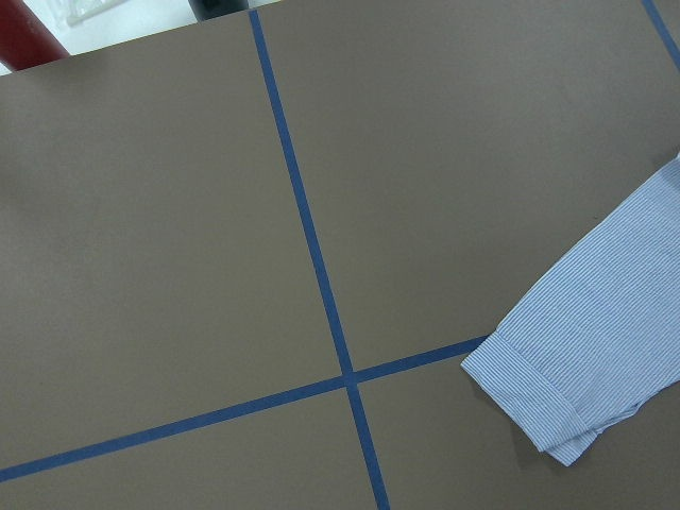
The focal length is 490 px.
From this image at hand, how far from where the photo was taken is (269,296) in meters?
0.46

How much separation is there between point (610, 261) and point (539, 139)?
0.13 metres

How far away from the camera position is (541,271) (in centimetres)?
45.0

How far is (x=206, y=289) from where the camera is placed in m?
0.46

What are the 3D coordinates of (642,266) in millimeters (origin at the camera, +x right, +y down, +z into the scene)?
(273, 7, 446)

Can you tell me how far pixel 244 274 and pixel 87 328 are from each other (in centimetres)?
15.2

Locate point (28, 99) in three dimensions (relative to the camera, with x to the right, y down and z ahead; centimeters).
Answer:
(-32.7, -16.6, 51.5)

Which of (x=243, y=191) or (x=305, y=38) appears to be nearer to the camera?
(x=243, y=191)

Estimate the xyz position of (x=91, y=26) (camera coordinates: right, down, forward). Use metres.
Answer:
(-0.327, -0.305, 0.647)

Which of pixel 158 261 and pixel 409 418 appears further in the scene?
pixel 158 261

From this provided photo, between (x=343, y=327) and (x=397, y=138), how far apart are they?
0.632ft

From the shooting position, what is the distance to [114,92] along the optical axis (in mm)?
512

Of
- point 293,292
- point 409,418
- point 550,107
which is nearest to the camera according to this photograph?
point 409,418

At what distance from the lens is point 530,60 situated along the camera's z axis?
501 mm

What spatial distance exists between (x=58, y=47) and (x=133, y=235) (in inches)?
10.39

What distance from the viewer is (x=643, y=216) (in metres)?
0.46

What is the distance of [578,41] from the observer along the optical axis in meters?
0.50

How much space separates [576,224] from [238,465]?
14.65 inches

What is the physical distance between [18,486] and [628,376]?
1.755 feet

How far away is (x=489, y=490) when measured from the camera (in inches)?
16.08

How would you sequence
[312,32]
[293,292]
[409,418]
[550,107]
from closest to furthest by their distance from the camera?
[409,418] → [293,292] → [550,107] → [312,32]

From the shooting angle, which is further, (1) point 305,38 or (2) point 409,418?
(1) point 305,38

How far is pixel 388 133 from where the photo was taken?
0.49m
